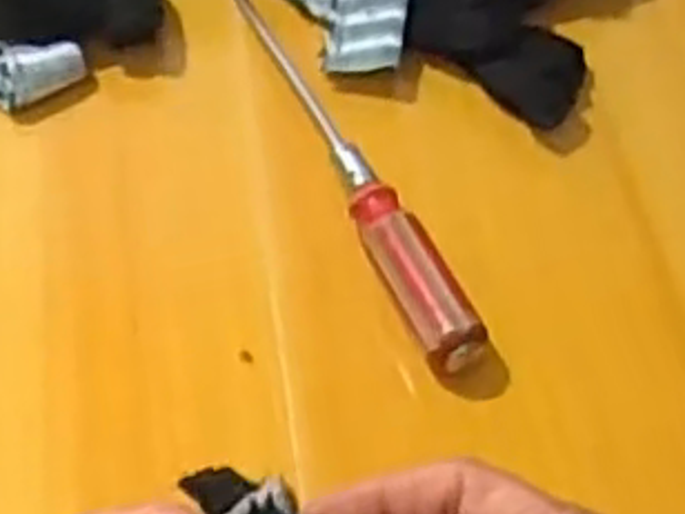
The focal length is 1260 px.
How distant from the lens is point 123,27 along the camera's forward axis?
0.540 metres

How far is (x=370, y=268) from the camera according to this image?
0.486 m

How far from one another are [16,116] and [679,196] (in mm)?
279

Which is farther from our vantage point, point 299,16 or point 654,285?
point 299,16

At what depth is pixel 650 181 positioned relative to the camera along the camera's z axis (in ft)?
1.752

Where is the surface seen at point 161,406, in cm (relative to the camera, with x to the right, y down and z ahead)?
(-6.5, 5.4, 45.1)

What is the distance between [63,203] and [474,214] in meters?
0.166

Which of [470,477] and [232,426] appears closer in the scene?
[470,477]

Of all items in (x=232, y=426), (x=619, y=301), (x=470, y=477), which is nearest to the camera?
(x=470, y=477)

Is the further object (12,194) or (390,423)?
(12,194)

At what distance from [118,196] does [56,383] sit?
0.090 metres

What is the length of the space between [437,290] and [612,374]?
0.076 meters

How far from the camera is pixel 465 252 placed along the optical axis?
50.5cm

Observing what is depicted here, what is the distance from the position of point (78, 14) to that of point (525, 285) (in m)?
0.224

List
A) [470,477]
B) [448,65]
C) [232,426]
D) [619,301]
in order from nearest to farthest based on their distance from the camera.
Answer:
[470,477] → [232,426] → [619,301] → [448,65]

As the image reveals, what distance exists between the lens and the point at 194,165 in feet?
1.718

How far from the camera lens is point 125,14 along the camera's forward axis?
542 millimetres

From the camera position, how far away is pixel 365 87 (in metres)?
0.557

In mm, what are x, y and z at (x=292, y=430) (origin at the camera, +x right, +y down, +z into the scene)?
(-18, 62, 448)

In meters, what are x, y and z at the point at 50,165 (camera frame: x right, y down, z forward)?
(-0.119, -0.037, 0.512)

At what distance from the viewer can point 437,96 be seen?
0.562 metres

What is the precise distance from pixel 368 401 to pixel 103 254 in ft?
0.388

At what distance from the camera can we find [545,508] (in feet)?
1.087
